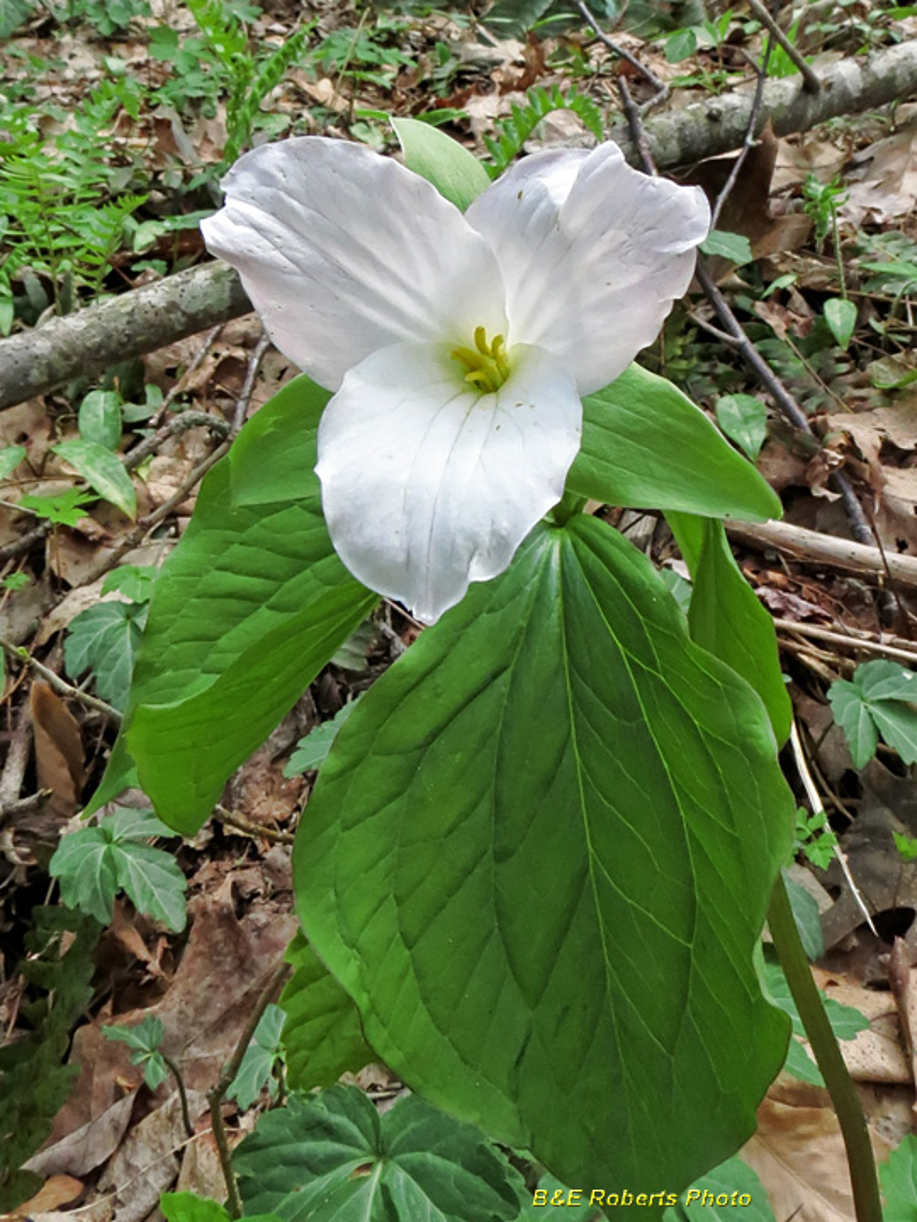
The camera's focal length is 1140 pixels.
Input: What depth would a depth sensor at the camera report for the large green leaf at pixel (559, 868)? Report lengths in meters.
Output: 0.224 m.
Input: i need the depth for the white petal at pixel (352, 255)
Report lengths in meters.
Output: 0.208 m.
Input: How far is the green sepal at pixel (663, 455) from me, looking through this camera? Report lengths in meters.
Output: 0.211 m.
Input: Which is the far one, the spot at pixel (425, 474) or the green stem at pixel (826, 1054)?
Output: The green stem at pixel (826, 1054).
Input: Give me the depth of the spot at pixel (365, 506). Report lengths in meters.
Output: 0.191 m.
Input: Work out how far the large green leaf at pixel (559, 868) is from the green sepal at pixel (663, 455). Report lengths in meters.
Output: 0.082 m.
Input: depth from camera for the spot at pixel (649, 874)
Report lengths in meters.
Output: 0.221 m.
